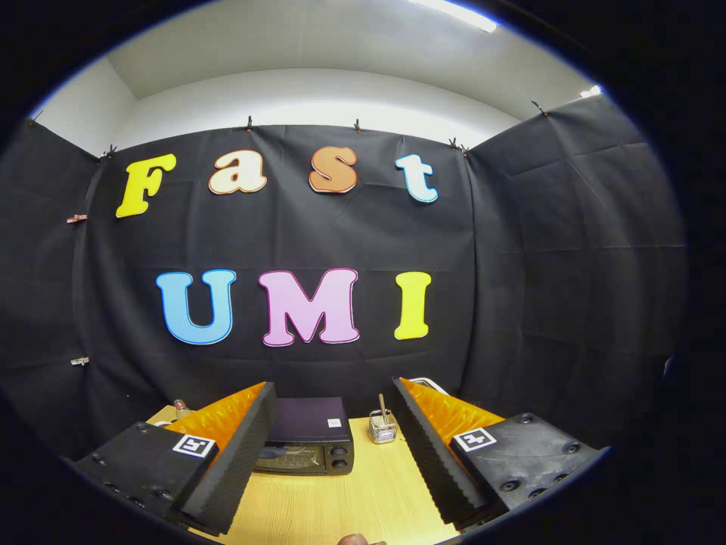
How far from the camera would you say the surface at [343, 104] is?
about 1159 mm

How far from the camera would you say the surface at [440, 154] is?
about 1191 mm

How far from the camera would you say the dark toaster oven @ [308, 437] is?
about 416 mm

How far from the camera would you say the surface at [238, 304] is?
about 826 mm

